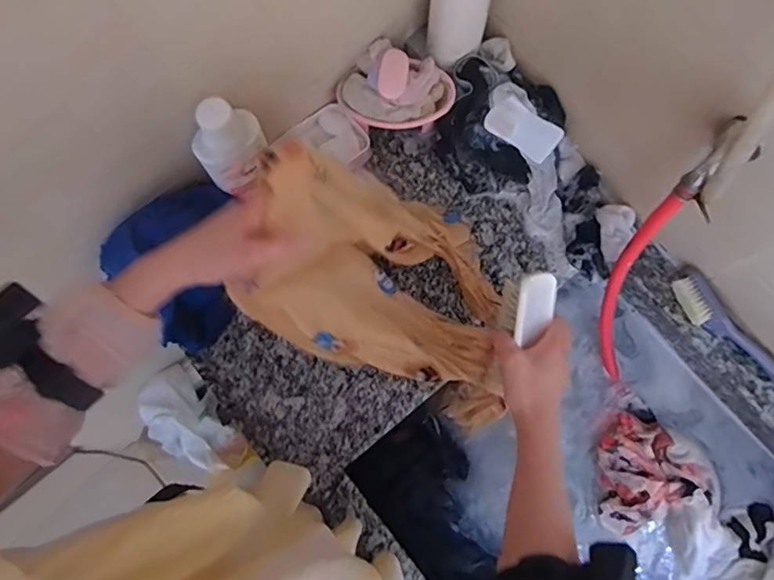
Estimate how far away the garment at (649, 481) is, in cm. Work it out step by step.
Opposite edges: (624, 410), (624, 536)
True span ≈ 18.0 cm
Apparent span = 536 − 410 = 126 px
Focal length ≈ 550 px
Depth = focal length × true span / apparent span = 550 × 18.0 / 126 = 78.6 cm
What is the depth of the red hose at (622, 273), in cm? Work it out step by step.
Opposite edges: (673, 191), (606, 373)
True span ≈ 25.4 cm
Apparent span = √((673 − 606)² + (373 − 191)²) = 194 px
Depth = focal length × true span / apparent span = 550 × 25.4 / 194 = 72.0 cm
